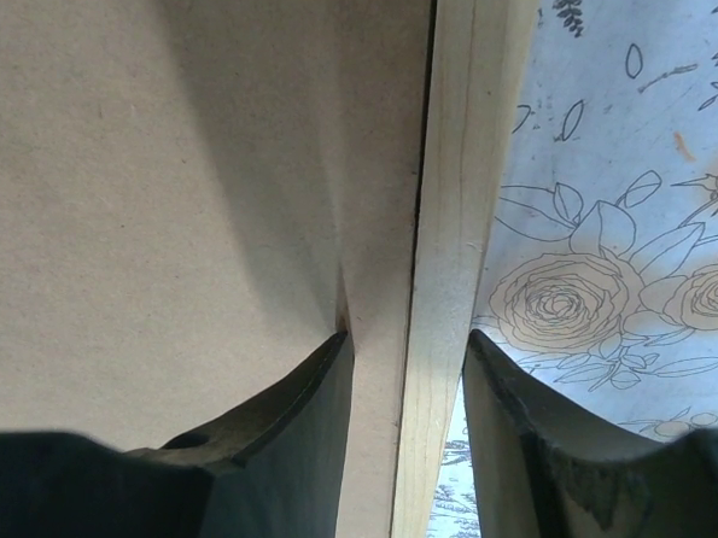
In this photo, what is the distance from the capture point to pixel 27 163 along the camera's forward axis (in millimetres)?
124

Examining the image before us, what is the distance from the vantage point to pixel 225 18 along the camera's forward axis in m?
0.095

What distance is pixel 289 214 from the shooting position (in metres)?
0.124

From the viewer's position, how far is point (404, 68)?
0.096 meters

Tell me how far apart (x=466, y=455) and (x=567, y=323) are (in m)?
0.083

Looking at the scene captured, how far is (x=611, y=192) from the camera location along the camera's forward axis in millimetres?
112

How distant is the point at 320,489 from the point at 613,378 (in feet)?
0.346

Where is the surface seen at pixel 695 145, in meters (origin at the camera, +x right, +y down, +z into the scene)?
(0.069, -0.026, 0.101)

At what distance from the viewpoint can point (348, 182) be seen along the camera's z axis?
0.116 meters

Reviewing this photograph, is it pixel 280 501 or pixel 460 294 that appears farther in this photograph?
pixel 460 294

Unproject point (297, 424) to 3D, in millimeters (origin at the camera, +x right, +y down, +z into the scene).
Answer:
(-9, 24, 82)

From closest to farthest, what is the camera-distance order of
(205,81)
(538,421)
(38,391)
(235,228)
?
(538,421) → (205,81) → (235,228) → (38,391)

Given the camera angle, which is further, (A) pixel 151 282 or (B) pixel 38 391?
(B) pixel 38 391

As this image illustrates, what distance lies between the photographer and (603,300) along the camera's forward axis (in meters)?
0.134

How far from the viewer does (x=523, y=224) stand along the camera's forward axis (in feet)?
0.396

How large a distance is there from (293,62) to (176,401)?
0.438ft

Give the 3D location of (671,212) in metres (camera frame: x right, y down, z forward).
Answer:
(0.072, -0.013, 0.113)

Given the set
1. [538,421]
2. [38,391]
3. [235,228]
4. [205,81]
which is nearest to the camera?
[538,421]

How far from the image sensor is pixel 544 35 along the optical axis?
0.092 metres

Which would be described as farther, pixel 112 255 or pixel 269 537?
pixel 112 255

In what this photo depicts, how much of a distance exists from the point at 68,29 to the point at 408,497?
0.193m

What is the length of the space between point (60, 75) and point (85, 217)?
37 mm
